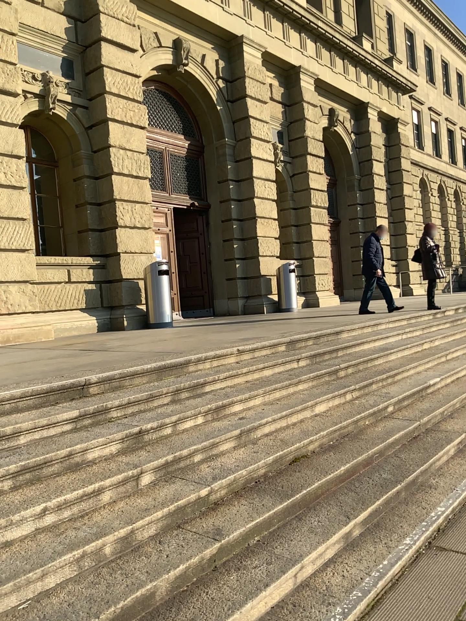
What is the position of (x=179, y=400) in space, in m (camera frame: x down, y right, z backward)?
(0.76, -0.41, -4.08)

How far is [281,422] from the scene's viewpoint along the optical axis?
411cm

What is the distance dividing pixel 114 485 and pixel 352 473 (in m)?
1.67

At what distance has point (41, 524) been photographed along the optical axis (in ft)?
8.15

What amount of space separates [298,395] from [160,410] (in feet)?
4.75

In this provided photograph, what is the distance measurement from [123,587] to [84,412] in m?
1.42

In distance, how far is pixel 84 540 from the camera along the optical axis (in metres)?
2.46

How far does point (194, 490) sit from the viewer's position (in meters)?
3.02

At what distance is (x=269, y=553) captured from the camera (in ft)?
8.80

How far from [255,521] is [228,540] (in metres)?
0.22

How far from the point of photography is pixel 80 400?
3.63 m

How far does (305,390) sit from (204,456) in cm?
171

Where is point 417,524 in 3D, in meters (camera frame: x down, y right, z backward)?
(1.34, 1.13, -3.14)

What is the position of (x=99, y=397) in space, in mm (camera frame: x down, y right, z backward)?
(685, -963, -3748)

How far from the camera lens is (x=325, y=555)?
2818 millimetres

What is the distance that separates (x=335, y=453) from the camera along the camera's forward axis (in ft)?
12.3

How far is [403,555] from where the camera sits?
287cm
